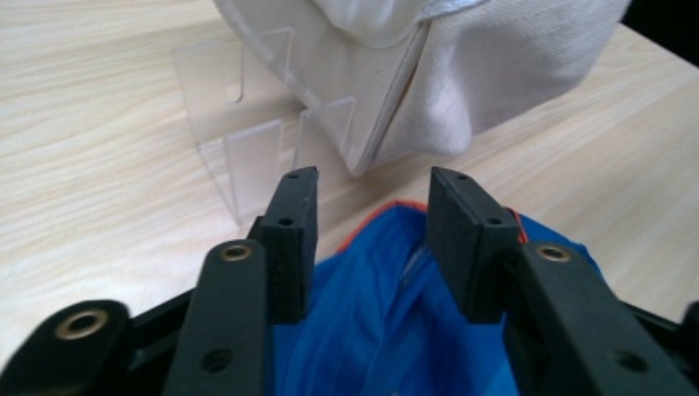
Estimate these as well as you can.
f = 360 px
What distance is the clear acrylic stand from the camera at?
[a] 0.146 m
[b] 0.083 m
a
